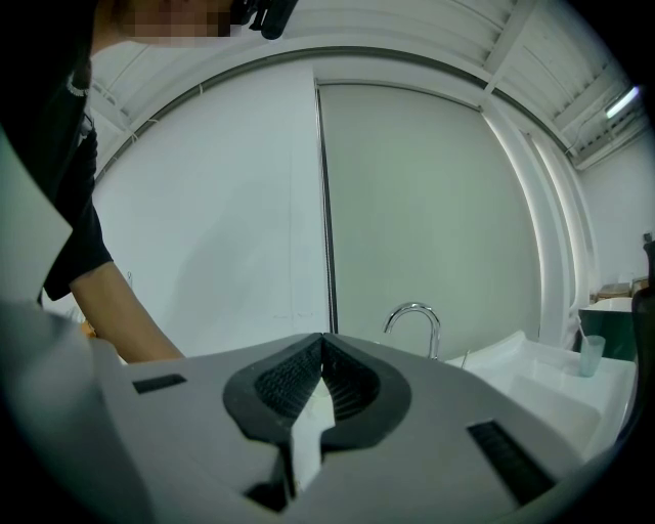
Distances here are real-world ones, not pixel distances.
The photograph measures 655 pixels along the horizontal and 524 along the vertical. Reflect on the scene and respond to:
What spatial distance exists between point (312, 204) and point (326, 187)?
0.24 metres

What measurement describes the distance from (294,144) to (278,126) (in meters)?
0.16

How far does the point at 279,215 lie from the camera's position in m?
0.46

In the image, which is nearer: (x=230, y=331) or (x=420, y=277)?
(x=230, y=331)

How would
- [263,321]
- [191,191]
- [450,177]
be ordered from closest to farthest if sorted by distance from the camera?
[263,321], [191,191], [450,177]

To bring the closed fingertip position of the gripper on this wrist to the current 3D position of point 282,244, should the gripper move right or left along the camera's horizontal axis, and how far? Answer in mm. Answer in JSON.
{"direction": "left", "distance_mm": 120}

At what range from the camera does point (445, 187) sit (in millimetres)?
630

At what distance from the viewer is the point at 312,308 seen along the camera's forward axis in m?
0.41

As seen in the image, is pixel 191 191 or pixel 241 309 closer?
pixel 241 309

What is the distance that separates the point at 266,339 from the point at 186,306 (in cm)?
34.0

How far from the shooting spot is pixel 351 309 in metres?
0.59

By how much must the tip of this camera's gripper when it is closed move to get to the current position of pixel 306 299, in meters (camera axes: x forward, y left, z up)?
(0.312, 0.047, -0.057)

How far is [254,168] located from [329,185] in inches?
12.66

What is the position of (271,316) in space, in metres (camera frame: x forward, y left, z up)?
(0.418, 0.157, -0.165)

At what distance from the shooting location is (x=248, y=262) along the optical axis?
1.458 ft

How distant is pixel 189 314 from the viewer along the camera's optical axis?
1.419ft

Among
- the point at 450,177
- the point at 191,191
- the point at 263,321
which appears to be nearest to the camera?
the point at 263,321

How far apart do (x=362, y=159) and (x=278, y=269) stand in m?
0.65

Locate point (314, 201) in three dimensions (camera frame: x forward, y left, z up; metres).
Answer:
(0.456, 0.035, 0.180)

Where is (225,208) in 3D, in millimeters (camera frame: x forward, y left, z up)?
(477, 355, 182)

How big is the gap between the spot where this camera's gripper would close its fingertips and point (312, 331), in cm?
33.2

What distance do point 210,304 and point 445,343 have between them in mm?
955

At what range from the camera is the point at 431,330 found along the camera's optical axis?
0.32m

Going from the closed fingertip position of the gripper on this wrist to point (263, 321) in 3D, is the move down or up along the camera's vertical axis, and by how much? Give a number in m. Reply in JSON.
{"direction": "down", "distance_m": 0.130}

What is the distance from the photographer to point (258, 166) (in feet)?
1.61

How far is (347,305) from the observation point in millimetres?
591
